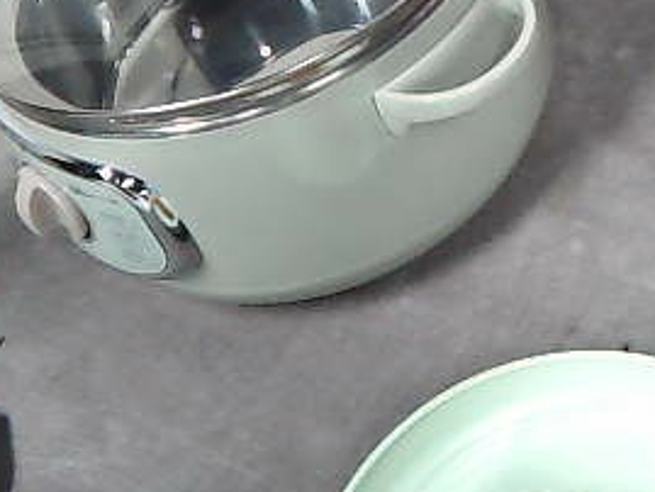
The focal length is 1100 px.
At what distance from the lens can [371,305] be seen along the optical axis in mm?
493

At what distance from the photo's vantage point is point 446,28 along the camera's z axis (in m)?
0.402

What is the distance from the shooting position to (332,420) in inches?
18.38

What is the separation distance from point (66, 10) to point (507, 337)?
24.5cm

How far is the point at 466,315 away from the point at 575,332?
0.048 metres

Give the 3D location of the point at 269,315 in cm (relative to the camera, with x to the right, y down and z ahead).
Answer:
(-2.6, 3.1, 50.8)

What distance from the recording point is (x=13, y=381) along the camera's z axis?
1.749 ft

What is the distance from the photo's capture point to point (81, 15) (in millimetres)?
509

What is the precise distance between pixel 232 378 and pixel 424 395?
0.089m

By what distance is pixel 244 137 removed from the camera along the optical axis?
1.297 ft

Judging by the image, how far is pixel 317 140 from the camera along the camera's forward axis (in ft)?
1.318

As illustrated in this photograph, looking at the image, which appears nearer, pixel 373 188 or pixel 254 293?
pixel 373 188

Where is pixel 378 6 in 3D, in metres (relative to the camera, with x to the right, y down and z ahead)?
(0.025, -0.120, 0.546)

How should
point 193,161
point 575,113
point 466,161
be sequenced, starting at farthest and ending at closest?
1. point 575,113
2. point 466,161
3. point 193,161

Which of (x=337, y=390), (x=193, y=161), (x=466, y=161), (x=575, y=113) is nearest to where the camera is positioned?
(x=193, y=161)

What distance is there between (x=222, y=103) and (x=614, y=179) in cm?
19.7

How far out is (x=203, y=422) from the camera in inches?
19.17

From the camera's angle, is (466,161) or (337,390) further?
(337,390)

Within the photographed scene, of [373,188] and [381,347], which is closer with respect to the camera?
[373,188]

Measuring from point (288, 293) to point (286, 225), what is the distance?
1.83 inches

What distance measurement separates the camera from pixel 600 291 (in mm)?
461

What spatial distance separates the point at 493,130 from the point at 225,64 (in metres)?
0.171

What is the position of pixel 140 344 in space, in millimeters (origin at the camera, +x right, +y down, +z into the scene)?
(-86, 45, 522)
